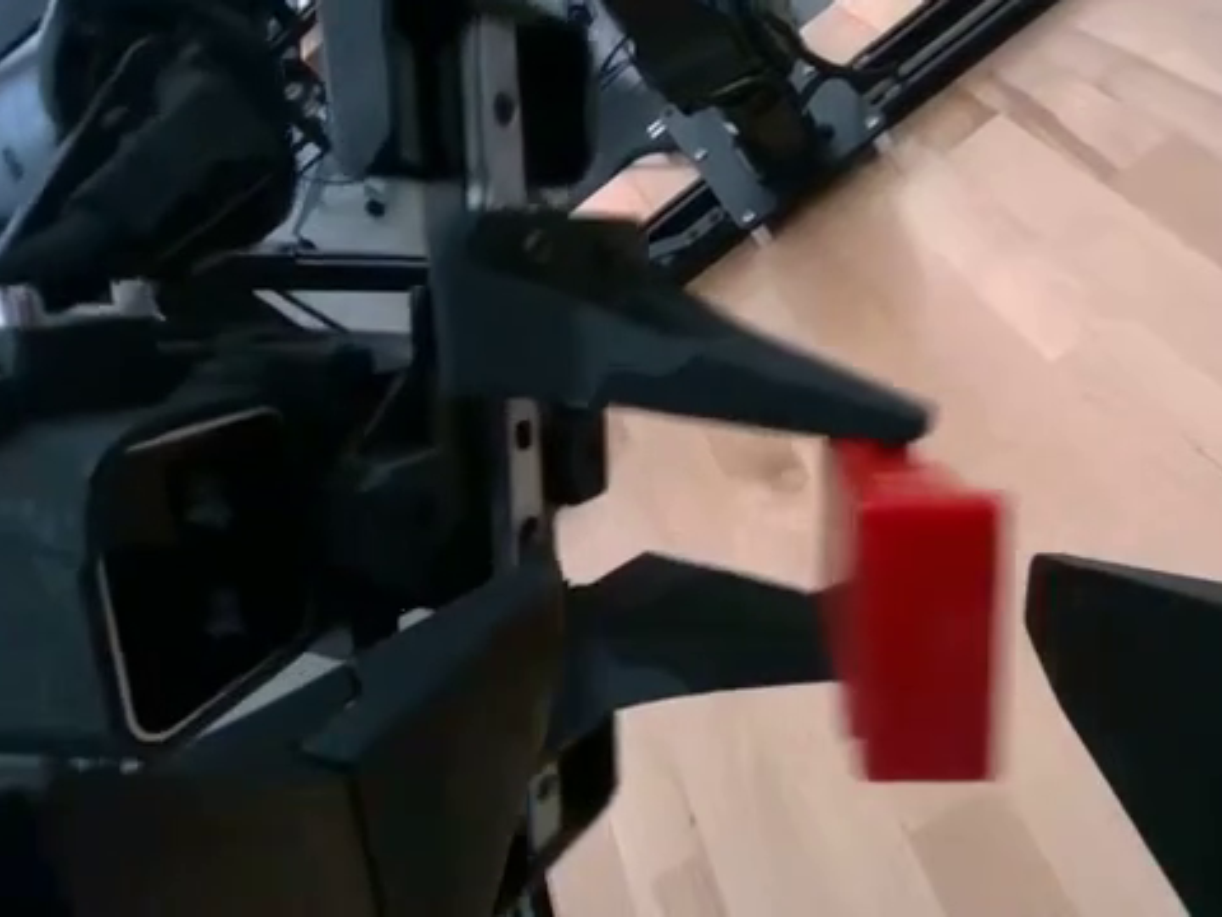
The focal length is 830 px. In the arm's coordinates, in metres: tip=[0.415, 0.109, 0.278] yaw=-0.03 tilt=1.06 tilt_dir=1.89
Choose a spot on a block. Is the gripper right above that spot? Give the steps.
Block: pixel (922, 640)
Going straight down, the gripper lands at: (1146, 875)
Error right in the picture ≈ 0.015 m (measured in the arm's xy plane; from this camera angle, the point appears left of the landing spot)
Error up in the picture ≈ -0.010 m (measured in the arm's xy plane; from this camera angle, the point appears above the landing spot)
Picture right, in the arm's axes = (cos(yaw), sin(yaw)) = (cos(-0.03), sin(-0.03)) = (1.000, -0.030)
Picture up, in the arm's axes = (-sin(yaw), cos(yaw)) = (0.030, 1.000)
Move = error right * picture right + error up * picture up = 0.015 * (1.000, -0.030) + (-0.010) * (0.030, 1.000) = (0.015, -0.010) m
New position = tip + move = (0.415, 0.109) + (0.015, -0.010) = (0.430, 0.099) m
Length of the move = sqrt(0.015^2 + (-0.010)^2) = 0.018 m
Lined up (within 0.02 m)? 0.018 < 0.02, so yes
